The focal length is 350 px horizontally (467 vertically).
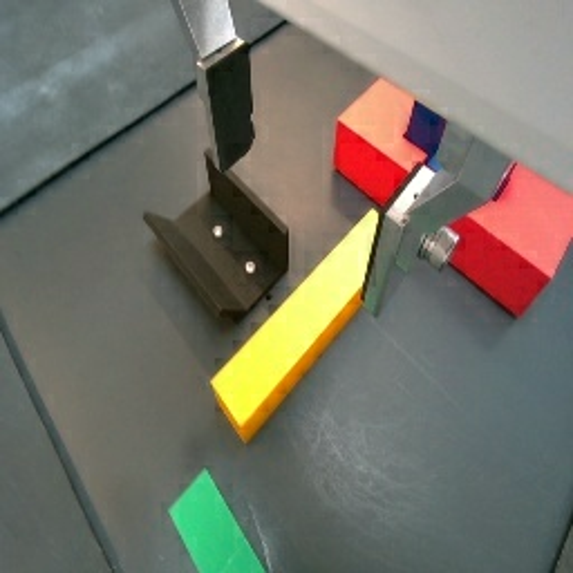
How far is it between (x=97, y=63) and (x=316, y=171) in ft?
0.953

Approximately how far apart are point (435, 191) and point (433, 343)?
0.820ft

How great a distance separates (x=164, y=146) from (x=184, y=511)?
337mm

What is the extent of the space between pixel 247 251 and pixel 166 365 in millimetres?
115

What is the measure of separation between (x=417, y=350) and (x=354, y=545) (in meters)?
0.138

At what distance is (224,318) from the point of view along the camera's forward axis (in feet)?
1.099

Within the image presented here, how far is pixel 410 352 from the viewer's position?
1.048 feet

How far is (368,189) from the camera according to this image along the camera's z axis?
39.5 centimetres

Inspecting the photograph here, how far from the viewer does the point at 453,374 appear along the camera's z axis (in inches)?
12.21

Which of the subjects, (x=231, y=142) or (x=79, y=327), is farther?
(x=79, y=327)

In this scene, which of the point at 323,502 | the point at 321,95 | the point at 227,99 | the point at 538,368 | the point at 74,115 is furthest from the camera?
the point at 321,95

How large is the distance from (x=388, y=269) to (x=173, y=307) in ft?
0.850

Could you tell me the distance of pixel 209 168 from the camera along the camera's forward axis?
1.220 ft

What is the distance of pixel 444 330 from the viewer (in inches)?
12.95

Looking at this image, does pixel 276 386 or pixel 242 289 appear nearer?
pixel 276 386

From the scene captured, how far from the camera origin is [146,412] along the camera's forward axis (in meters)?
0.297

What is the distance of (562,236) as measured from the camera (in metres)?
0.305

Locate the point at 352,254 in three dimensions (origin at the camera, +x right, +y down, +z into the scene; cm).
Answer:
(6.6, -2.2, 32.1)

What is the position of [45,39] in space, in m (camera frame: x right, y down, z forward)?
(-0.271, -0.215, 0.400)

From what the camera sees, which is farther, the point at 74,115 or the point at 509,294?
the point at 74,115

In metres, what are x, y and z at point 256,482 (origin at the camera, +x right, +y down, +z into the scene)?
(-0.019, 0.116, 0.273)

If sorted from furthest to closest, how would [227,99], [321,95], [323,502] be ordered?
[321,95]
[323,502]
[227,99]

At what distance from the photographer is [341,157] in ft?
1.319
